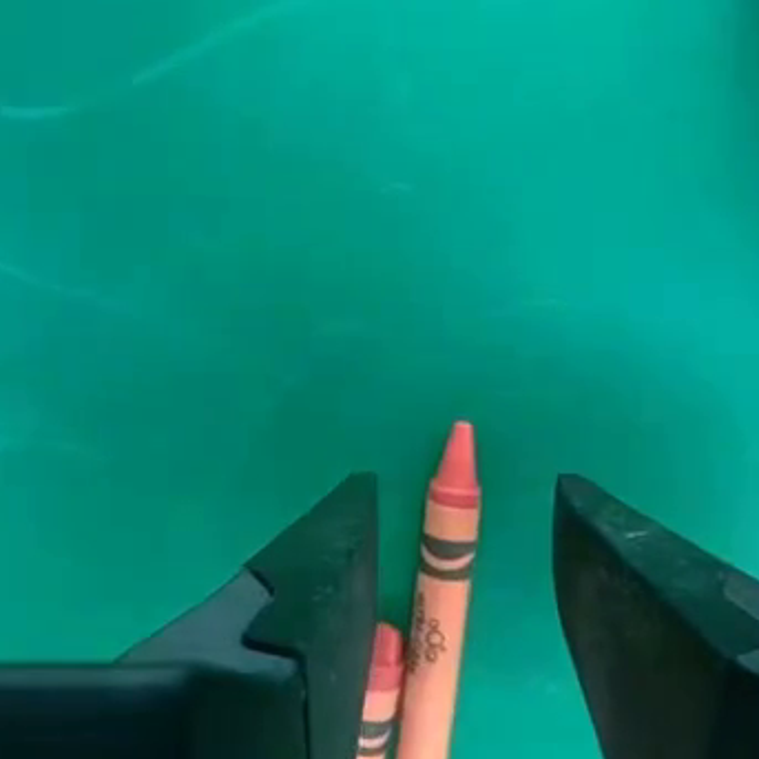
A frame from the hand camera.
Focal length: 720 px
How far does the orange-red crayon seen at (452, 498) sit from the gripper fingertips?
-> 0.5 cm.
